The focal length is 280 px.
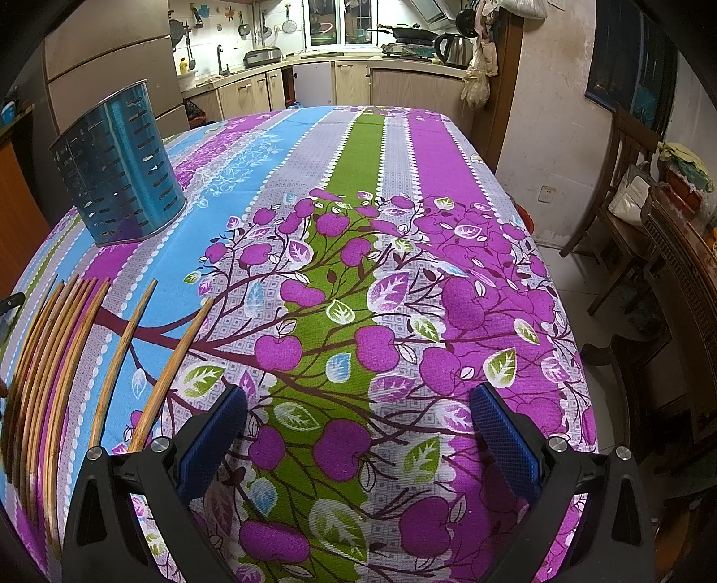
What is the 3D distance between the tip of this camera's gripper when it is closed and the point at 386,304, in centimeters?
4.1

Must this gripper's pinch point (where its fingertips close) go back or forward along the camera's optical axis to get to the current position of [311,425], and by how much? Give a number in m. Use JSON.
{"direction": "back", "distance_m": 0.024}

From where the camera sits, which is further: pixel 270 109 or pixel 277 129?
pixel 270 109

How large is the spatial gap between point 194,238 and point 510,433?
0.748 ft

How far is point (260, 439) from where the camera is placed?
101 millimetres

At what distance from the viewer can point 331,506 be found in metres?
0.084

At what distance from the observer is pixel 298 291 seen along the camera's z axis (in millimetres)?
147

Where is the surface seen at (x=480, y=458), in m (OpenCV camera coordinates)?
(0.051, 0.063, 0.093)

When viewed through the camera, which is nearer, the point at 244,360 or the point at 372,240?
the point at 244,360

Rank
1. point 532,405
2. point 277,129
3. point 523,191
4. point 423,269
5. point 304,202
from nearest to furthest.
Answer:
point 532,405
point 423,269
point 304,202
point 277,129
point 523,191

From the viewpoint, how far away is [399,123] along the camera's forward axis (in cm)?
35.1

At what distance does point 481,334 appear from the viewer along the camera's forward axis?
128 mm

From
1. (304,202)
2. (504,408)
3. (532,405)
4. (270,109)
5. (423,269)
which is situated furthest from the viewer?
(270,109)

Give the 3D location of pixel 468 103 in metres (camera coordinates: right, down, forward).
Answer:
(0.470, -0.852, 0.866)

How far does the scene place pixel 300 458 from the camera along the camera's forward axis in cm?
9.6

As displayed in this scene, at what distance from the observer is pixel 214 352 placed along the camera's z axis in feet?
0.413

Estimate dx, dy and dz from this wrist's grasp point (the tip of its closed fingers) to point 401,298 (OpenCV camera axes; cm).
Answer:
(2.2, -4.0, 1.3)

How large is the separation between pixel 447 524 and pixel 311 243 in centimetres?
16.5

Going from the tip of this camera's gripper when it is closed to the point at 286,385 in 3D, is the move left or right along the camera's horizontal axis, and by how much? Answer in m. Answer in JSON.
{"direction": "left", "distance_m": 0.033}

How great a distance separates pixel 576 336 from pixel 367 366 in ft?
4.145

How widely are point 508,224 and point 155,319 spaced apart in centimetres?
26.0

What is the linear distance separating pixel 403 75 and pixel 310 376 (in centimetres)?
136.0

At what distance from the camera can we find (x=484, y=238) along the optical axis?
0.175 meters

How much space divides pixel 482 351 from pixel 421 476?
0.066 metres

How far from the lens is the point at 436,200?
205mm

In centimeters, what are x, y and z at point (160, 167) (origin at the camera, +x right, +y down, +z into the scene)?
(-17.3, -12.2, 17.4)

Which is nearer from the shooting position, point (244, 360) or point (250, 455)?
point (250, 455)
